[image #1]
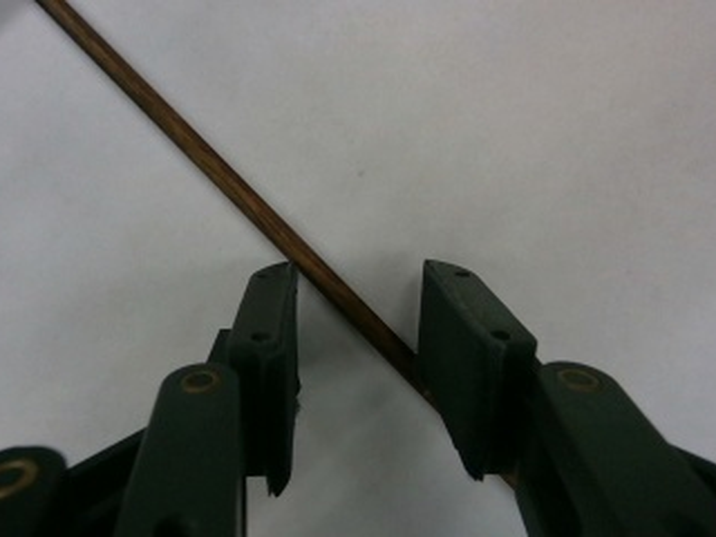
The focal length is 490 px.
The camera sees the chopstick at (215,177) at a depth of 10.3 cm.
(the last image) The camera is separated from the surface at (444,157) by 11.0 cm.
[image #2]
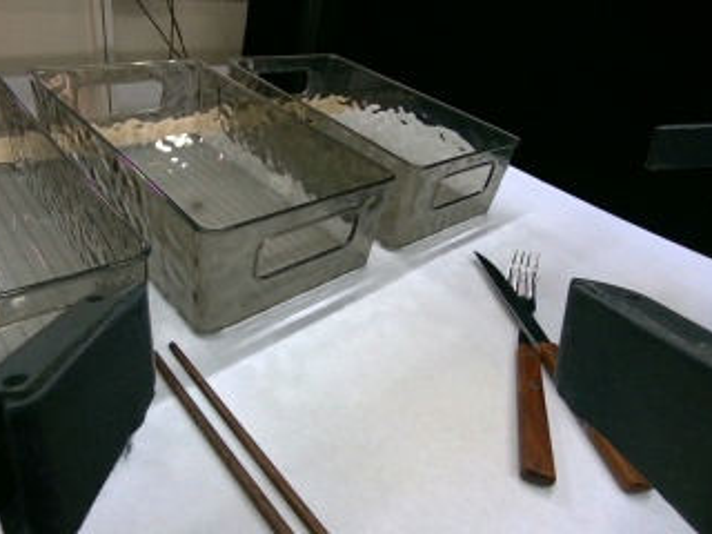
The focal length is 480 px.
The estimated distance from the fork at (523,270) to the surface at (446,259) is 6.7 cm.
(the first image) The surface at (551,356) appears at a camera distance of 11.5 cm.
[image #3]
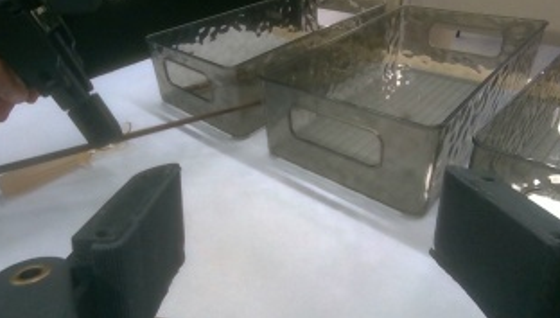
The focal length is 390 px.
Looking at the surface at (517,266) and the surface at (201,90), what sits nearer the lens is the surface at (517,266).
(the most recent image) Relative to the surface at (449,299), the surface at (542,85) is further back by 7.8 cm.
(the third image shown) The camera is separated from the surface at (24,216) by 31.3 cm.
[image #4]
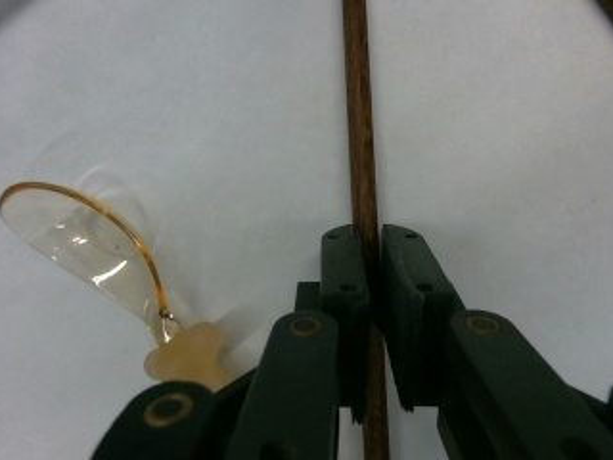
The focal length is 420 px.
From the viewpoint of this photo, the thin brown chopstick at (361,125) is 10.4 cm away.
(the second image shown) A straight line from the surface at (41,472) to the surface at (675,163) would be 33.8 cm long.
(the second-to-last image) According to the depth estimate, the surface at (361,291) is 23.4 cm from the camera.
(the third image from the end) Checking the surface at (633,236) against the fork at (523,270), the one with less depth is the fork at (523,270).
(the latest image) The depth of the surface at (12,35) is 10.9 cm.
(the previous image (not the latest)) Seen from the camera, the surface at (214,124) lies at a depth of 40.6 cm.
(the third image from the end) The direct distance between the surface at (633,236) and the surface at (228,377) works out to 44.9 cm.
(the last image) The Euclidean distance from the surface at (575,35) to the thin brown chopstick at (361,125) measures 5.8 cm.
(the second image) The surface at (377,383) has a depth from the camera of 28.0 cm.
